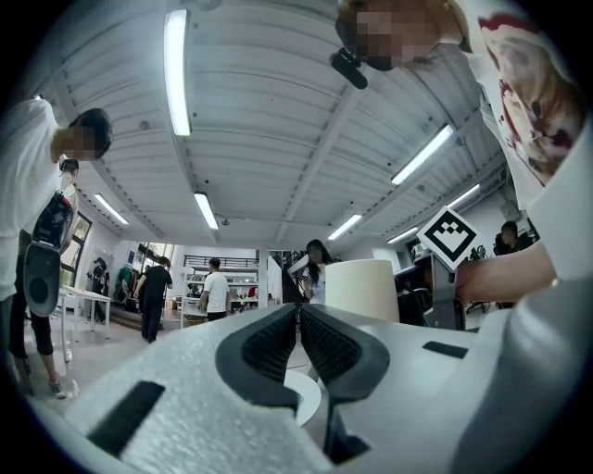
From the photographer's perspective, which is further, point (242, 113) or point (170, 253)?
point (170, 253)

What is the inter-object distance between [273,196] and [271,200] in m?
0.130

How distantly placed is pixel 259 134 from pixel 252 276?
3.684m

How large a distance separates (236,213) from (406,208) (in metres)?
4.599

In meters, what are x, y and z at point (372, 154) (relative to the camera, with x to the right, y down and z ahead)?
(1.242, -1.341, 1.926)

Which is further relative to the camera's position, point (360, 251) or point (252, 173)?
point (360, 251)

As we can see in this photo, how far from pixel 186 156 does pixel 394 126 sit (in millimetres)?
3078

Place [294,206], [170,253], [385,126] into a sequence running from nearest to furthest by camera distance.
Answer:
[385,126]
[294,206]
[170,253]

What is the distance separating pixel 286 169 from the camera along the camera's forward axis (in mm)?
2191

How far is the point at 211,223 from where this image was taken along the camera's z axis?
8.890 ft

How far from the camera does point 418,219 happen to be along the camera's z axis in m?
3.751

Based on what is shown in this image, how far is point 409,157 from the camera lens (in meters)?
1.929

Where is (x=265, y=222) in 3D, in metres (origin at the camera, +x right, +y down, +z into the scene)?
(-0.831, -0.358, 3.644)

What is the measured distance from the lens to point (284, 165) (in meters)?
2.105

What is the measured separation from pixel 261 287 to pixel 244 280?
0.577 metres

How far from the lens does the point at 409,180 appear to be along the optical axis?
7.890ft

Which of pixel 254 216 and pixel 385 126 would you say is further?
pixel 254 216

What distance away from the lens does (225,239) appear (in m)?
4.350

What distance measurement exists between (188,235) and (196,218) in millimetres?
1247

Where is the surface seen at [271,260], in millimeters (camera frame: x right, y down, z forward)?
(-1381, 1368, 7634)

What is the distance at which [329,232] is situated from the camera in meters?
4.422

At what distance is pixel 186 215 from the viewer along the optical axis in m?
2.910

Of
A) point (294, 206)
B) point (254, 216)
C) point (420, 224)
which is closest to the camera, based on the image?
point (294, 206)
